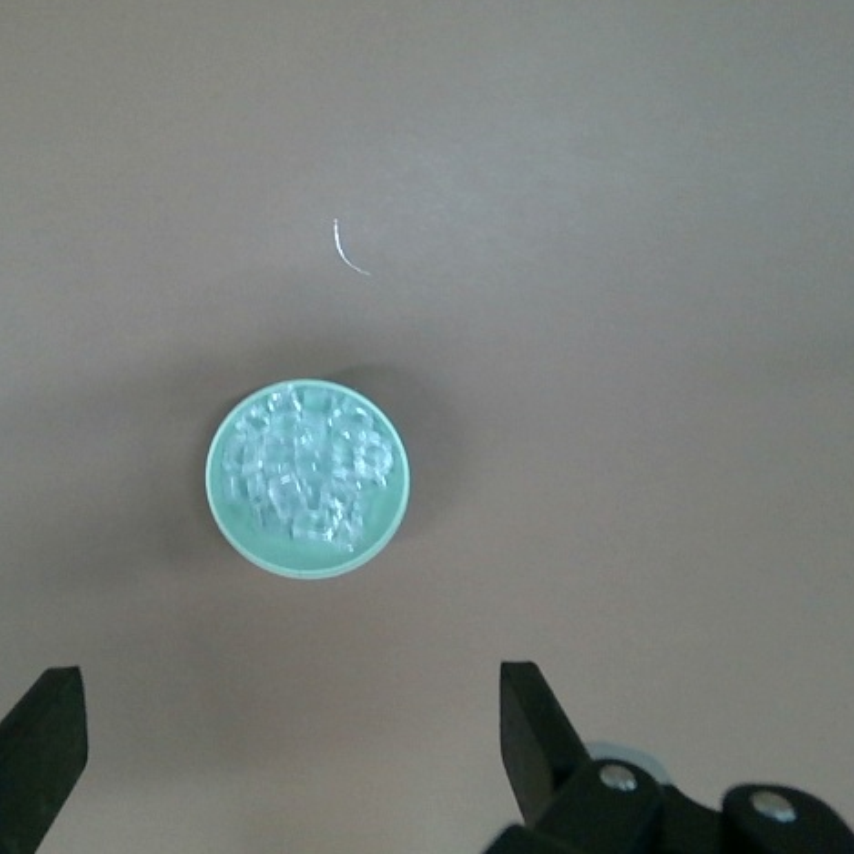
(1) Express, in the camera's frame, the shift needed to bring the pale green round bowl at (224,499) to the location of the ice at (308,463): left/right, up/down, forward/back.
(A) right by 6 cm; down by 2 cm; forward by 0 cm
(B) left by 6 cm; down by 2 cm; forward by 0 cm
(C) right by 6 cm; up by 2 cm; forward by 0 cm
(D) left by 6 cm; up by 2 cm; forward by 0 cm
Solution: (C)
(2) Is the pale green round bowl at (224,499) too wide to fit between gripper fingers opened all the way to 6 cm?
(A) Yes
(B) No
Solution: (A)
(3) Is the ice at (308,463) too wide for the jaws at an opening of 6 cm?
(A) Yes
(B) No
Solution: (A)
